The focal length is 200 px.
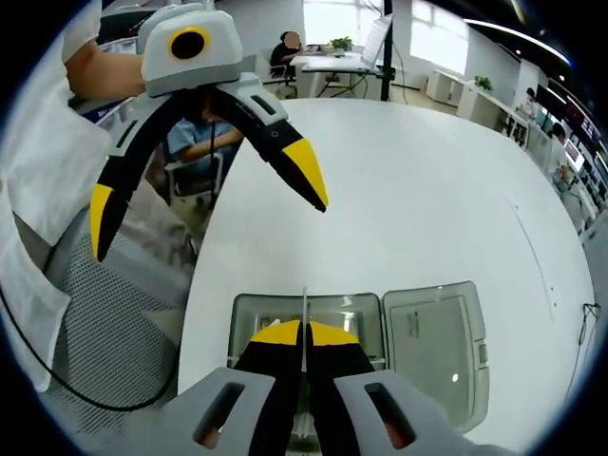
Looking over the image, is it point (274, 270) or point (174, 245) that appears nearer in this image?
point (274, 270)

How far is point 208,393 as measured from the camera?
0.044 metres

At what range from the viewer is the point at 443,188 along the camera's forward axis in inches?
10.89

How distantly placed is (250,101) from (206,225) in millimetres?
1174

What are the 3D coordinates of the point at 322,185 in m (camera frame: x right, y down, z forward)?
(0.012, -0.030, 0.126)

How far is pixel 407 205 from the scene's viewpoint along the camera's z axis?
0.846ft

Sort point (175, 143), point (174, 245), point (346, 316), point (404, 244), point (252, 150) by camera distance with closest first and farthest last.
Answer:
1. point (346, 316)
2. point (404, 244)
3. point (174, 245)
4. point (252, 150)
5. point (175, 143)

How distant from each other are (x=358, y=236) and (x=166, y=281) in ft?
0.762

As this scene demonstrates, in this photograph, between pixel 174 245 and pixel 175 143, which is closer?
pixel 174 245

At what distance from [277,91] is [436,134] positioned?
3.324 meters

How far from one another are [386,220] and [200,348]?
0.864 feet

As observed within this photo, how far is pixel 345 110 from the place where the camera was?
472 millimetres

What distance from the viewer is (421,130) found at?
407mm

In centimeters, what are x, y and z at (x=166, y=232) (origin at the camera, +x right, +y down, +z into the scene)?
(-22.6, -0.1, 27.5)

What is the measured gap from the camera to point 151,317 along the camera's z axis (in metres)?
0.156

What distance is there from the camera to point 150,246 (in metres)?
0.218

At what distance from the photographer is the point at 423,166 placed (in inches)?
12.29
